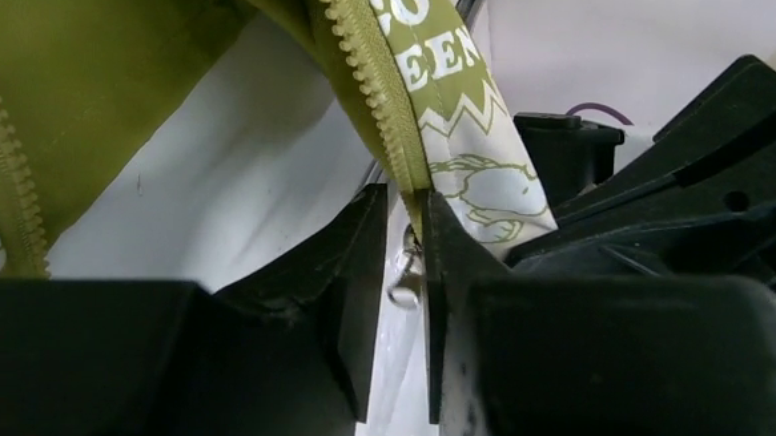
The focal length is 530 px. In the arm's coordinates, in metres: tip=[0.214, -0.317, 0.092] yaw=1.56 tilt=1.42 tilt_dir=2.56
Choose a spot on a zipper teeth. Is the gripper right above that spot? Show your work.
Zipper teeth: at (341, 17)
Spot straight below the gripper: (171, 197)
Offset right in the picture: about -0.040 m, after correcting for the viewing angle (in raw pixels, the point is right of the landing spot)
Offset up in the picture: about 0.041 m
Picture right, in the arm's axes = (cos(yaw), sin(yaw)) = (cos(1.56), sin(1.56)) = (0.011, 1.000)
Picture up, in the arm's axes = (-sin(yaw), cos(yaw)) = (-1.000, 0.011)
Move = offset right * picture right + offset up * picture up = -0.040 * (0.011, 1.000) + 0.041 * (-1.000, 0.011) = (-0.041, -0.040) m
Goal = tip + move = (0.214, -0.317) + (-0.041, -0.040) = (0.173, -0.357) m
Distance to move = sqrt((-0.041)^2 + (-0.040)^2) = 0.057 m
Lined up (within 0.02 m)? 0.057 >= 0.02, so no
